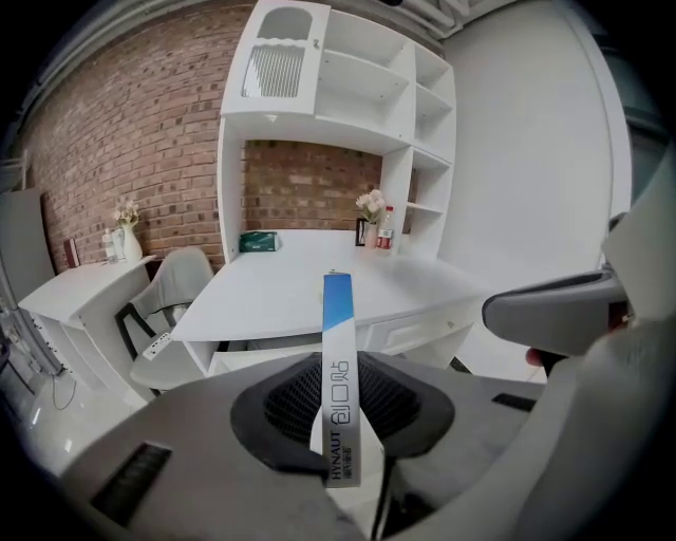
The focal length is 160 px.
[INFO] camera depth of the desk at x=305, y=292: 15.5 inches
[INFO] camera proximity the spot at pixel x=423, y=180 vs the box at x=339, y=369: the box at x=339, y=369
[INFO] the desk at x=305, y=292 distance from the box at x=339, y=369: 12.4 inches
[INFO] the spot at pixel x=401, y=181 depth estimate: 25.0 inches
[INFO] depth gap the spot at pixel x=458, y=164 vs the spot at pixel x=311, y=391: 31.1 inches
